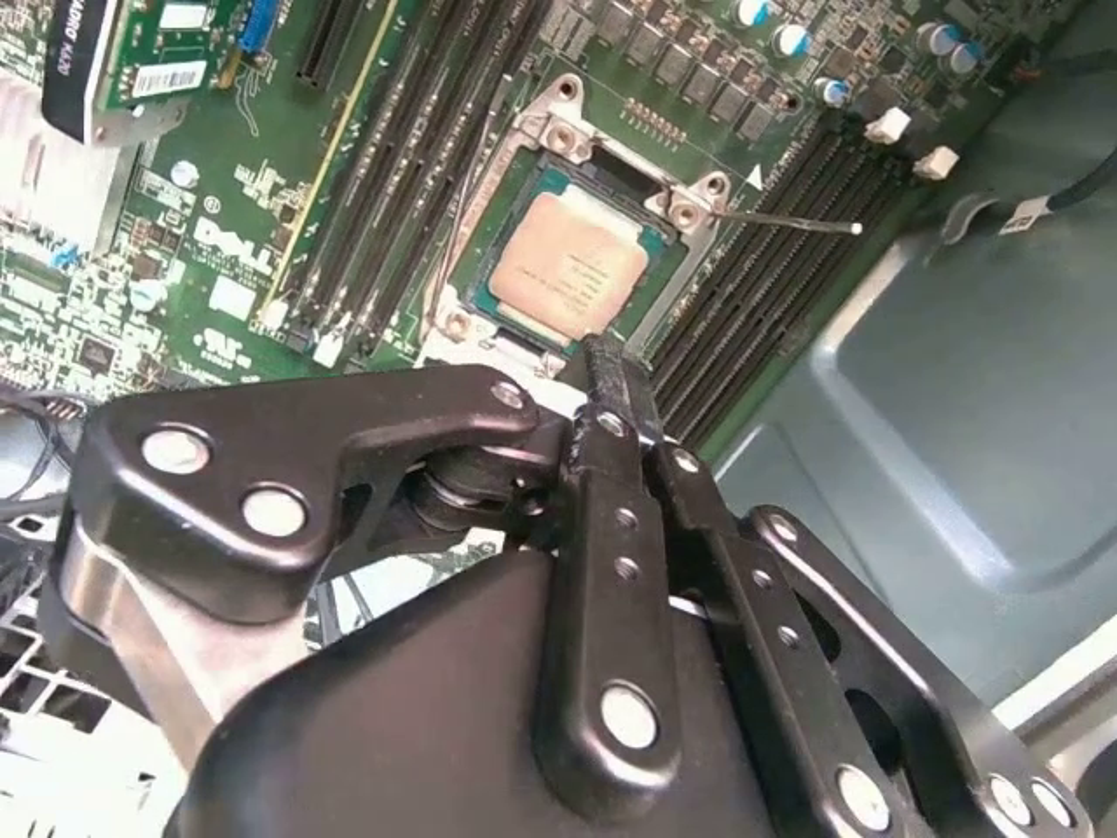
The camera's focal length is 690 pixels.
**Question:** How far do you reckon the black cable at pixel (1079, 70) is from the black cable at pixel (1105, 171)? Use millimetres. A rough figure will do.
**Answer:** 42 mm

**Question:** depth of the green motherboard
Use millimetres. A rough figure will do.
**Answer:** 223 mm

